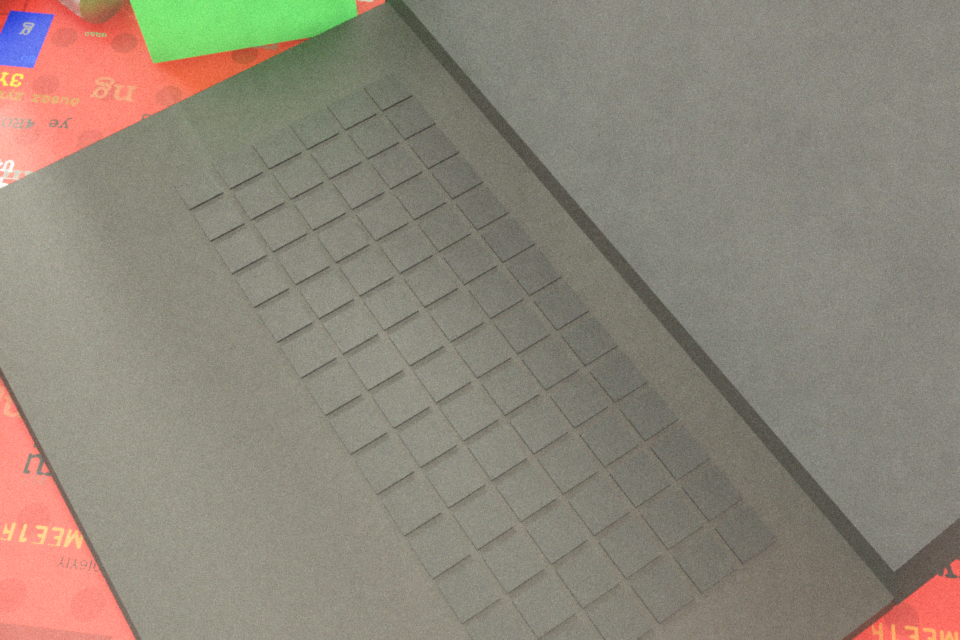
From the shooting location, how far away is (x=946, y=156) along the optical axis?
325 millimetres

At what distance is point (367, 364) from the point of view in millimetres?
441

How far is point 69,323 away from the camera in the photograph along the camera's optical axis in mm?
451

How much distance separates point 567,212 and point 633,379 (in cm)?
8.2

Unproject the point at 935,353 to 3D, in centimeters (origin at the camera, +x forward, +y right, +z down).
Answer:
(35.0, 14.1, 1.0)

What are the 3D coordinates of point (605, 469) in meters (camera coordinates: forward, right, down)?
(0.421, 0.047, 0.056)

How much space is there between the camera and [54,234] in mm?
472

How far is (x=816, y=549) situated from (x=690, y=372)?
0.08m

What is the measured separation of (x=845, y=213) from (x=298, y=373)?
8.28 inches

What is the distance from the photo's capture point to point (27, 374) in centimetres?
44.1

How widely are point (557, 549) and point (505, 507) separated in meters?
0.03

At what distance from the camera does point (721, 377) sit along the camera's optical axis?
0.43 m

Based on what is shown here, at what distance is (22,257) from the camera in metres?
0.47

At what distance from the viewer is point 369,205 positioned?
47.9 centimetres

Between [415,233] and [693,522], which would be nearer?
[693,522]

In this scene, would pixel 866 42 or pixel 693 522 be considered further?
pixel 693 522

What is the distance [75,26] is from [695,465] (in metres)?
0.36

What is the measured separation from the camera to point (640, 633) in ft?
1.28

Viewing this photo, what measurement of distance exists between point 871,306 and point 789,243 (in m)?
0.04

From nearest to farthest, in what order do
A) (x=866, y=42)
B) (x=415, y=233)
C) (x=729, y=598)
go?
(x=866, y=42) → (x=729, y=598) → (x=415, y=233)

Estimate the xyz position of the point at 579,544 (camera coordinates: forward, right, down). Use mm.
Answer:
(407, 36, 81)

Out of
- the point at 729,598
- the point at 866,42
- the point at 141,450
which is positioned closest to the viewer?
the point at 866,42
